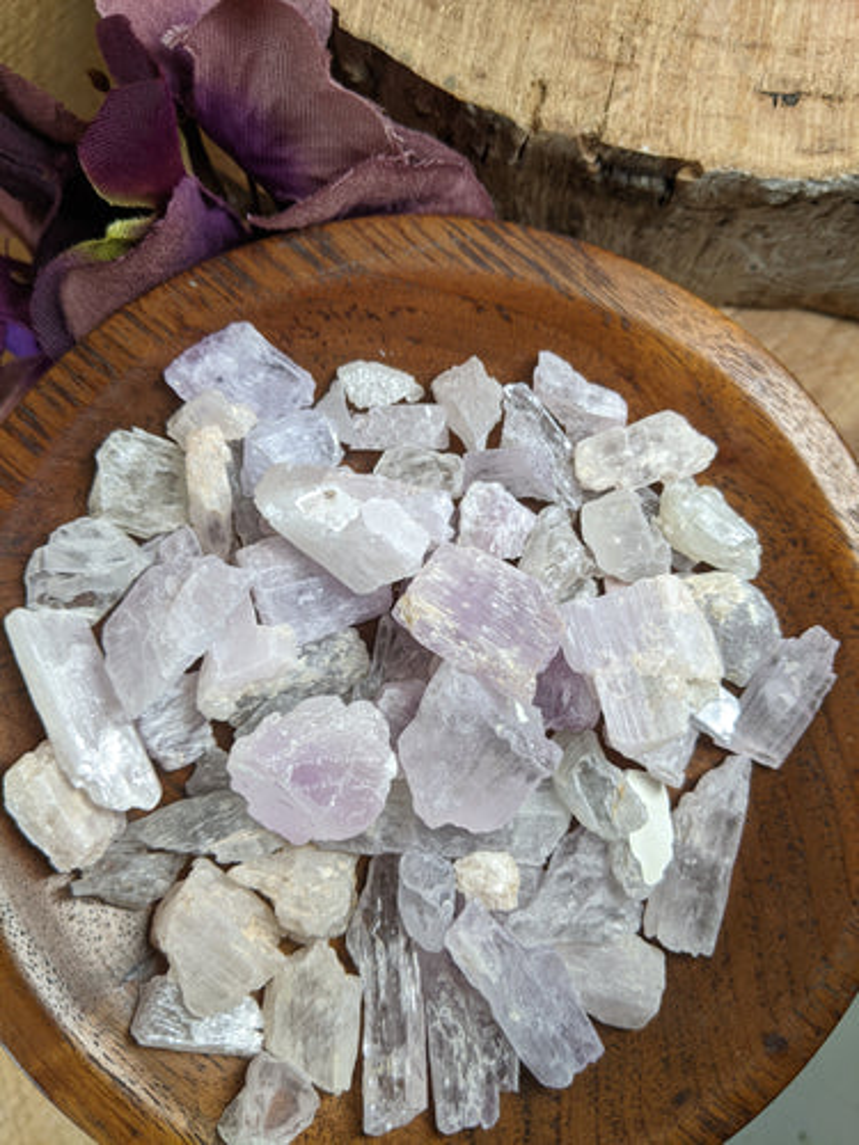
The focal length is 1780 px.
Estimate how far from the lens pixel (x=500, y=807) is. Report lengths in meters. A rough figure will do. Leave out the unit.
0.24
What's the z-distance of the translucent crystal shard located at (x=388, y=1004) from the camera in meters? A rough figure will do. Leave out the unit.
0.24
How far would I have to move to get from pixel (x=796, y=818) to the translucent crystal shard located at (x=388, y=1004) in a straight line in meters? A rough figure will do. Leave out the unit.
0.06
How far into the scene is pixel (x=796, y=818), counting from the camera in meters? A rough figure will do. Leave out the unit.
0.25
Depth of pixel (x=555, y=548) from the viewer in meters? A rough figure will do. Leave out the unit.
0.25
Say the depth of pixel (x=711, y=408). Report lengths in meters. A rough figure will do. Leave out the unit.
0.26
